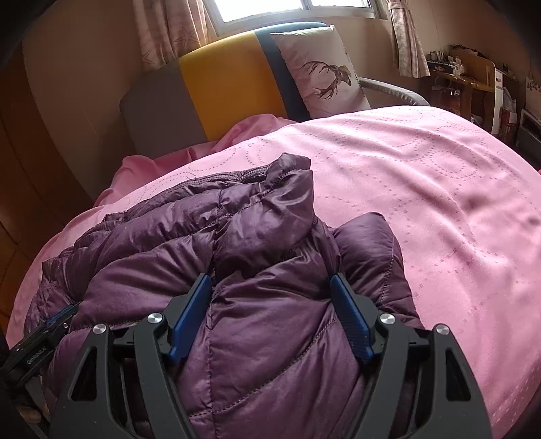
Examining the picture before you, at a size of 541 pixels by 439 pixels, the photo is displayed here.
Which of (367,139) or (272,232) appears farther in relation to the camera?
(367,139)

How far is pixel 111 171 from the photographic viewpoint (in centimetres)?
119.9

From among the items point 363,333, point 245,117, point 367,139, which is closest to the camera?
point 363,333

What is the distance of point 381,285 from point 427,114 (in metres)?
0.413

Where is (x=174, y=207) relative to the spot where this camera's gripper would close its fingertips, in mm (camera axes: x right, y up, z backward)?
(-82, 52, -40)

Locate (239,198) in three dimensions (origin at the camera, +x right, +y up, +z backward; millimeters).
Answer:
(-22, 20, -157)

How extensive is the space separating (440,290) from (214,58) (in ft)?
3.692

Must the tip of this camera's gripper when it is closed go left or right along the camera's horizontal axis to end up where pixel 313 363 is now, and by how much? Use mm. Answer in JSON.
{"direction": "right", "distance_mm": 20}

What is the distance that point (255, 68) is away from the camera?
79.1 centimetres

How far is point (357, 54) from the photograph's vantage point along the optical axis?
96.9cm

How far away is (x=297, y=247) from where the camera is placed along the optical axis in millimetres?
125

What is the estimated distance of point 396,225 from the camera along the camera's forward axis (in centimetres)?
17.3

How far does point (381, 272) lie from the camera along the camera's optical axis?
10.7cm

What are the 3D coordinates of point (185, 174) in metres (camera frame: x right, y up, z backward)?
(-0.160, 0.096, -0.373)

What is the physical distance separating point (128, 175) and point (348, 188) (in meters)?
0.994

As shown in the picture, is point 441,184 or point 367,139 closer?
point 441,184

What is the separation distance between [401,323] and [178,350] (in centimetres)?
8.6

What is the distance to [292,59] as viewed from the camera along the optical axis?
0.714 metres

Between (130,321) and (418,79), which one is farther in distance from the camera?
(418,79)

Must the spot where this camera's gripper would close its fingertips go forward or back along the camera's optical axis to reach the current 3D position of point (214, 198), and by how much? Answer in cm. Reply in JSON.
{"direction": "forward", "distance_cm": 3.5}

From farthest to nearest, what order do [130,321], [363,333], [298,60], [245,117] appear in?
[245,117]
[298,60]
[130,321]
[363,333]

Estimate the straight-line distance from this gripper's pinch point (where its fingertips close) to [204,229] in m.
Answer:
0.060

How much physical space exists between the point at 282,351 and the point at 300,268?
46 mm

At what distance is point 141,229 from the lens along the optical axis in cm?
15.9

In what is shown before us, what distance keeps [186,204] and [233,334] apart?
4.52 inches

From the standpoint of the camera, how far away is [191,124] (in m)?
0.890

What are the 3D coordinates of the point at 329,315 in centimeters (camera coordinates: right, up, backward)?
(3.2, -4.8, -10.1)
